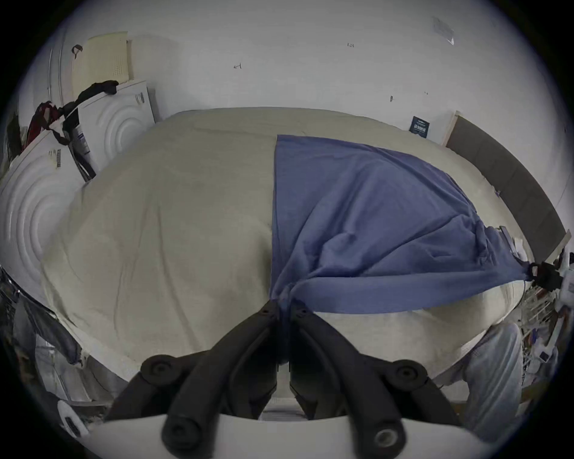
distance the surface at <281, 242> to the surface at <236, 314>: 10.6 cm.
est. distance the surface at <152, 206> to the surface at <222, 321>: 25.4 cm.
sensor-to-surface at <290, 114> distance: 67.1 cm.
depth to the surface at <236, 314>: 16.6 cm.
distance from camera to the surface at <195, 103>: 82.1 cm.
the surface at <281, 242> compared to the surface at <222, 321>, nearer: The surface at <222, 321>.
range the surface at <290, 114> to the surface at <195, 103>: 70.6 cm.
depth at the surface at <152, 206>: 25.8 cm.
